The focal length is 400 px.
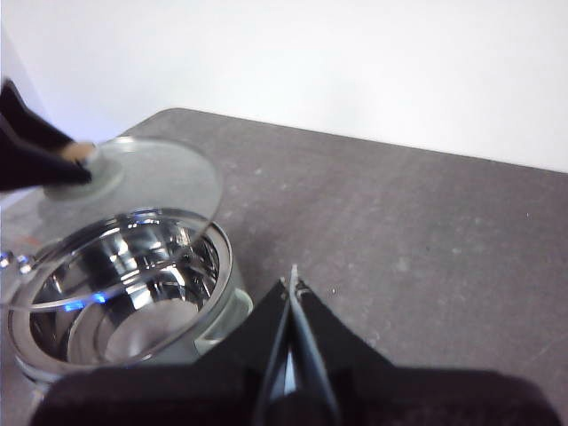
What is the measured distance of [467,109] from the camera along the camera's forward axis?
745 mm

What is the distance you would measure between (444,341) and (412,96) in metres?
0.48

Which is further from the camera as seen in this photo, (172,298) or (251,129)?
(251,129)

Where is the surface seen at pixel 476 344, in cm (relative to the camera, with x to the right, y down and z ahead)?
(22.0, 15.9, 47.9)

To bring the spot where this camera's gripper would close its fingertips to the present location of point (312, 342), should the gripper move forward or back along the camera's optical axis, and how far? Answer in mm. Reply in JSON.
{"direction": "back", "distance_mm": 45}

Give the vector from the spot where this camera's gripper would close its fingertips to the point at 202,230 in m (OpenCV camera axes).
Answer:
(-0.110, -0.003, 0.363)

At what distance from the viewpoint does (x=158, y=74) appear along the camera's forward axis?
3.498 ft

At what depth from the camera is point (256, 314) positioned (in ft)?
0.33

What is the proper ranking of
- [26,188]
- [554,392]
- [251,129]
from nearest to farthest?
[26,188], [554,392], [251,129]

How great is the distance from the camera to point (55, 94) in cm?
134.7

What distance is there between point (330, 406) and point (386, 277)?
1.702 ft

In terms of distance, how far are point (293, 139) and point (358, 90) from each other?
0.18 m

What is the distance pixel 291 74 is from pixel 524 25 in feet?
1.45

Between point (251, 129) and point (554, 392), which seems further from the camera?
point (251, 129)

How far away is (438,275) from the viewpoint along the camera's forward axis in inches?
22.26

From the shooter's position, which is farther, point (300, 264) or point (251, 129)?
point (251, 129)

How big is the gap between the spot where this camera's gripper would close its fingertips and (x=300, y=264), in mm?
475

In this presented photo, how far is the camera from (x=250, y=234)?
667mm

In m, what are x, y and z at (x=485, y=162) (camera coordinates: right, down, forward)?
(0.372, -0.094, 0.769)

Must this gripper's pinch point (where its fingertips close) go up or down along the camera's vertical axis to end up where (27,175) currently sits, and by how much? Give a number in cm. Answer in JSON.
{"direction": "up", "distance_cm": 5.3}

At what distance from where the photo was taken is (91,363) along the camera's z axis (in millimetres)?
476

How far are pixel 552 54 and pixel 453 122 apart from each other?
189 mm

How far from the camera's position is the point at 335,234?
2.129 ft

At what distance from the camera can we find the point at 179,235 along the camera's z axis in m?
0.52

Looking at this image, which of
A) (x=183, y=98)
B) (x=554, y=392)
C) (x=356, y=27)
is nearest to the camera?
(x=554, y=392)

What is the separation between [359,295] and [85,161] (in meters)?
0.38

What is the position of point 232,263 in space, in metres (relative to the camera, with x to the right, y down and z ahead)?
(-0.065, 0.057, 0.443)
